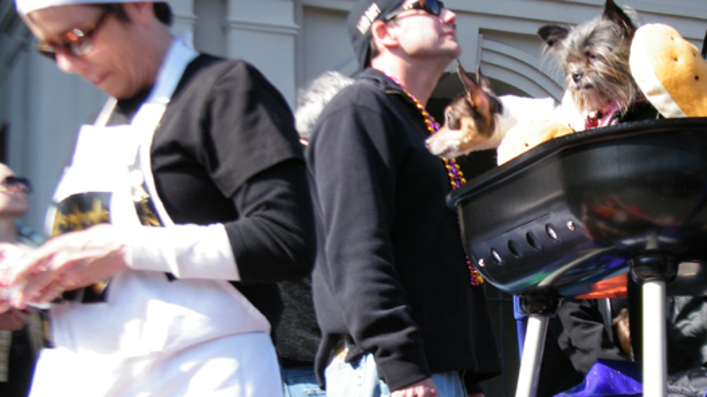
[request] The dark sunglasses near x=73, y=40 and the man wearing white chef hat near x=148, y=197: distance? (in metres) Tell me briefly.
[reply] It's about 0.27 meters.
